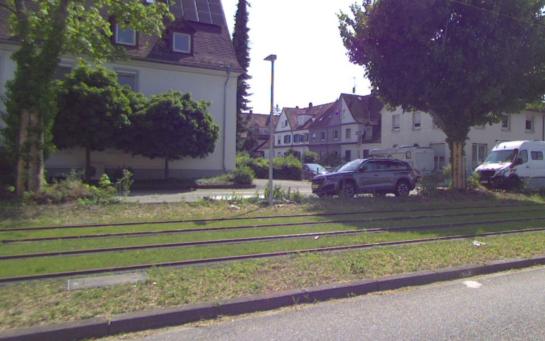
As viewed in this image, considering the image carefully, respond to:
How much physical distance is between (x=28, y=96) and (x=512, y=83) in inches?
759

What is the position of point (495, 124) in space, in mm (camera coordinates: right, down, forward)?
(19572, -3883, 35923)

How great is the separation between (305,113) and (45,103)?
60079 mm

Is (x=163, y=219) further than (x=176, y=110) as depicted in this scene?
No

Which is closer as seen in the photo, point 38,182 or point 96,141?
point 38,182

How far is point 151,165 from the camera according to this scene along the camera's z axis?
24816 millimetres

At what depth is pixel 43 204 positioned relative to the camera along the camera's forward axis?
11.5 m

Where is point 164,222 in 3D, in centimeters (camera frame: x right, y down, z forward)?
(-224, 105, 953)

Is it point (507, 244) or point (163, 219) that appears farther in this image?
point (163, 219)

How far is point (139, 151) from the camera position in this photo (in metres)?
24.6

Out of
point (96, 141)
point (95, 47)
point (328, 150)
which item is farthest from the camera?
point (328, 150)

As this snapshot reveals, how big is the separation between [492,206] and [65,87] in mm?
17664

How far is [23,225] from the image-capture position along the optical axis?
30.2 feet

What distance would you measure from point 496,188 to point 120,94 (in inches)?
695

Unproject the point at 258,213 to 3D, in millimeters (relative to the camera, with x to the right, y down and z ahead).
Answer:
(-347, 1062, 11345)

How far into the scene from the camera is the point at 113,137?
21021mm

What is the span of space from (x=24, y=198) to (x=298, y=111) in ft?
203

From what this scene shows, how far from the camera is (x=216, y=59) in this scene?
25.6 meters

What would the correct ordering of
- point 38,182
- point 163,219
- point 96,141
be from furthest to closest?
1. point 96,141
2. point 38,182
3. point 163,219

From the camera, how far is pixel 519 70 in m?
17.6

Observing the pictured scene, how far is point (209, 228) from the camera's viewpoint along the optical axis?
354 inches

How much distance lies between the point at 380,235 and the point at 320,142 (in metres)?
56.0

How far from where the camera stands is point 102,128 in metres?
20.2
